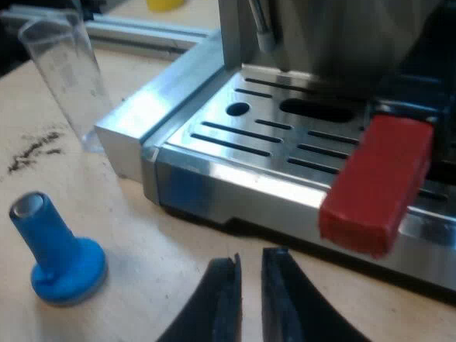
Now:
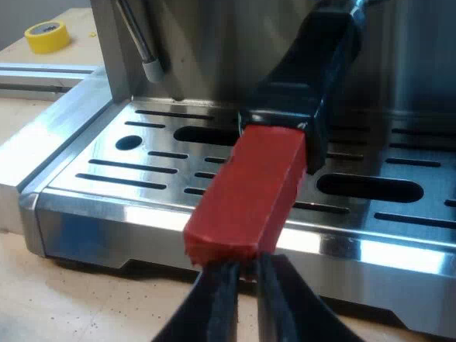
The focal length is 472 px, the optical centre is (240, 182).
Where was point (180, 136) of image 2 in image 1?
[286, 108]
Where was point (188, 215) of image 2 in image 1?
[290, 184]
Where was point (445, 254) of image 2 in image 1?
out of view
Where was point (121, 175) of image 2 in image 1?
[230, 140]
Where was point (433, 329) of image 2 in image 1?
out of view
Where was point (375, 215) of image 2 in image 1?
out of view
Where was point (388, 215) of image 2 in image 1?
out of view
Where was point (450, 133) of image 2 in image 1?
out of view
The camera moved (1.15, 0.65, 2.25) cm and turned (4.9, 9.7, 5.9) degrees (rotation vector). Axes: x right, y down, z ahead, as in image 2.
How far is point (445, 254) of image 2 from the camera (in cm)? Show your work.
Match in image 1: out of view, so can't triangulate
Depth ≈ 21.8 cm
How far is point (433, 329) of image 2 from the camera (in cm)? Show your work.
Match in image 1: out of view, so can't triangulate
Depth ≈ 22.1 cm
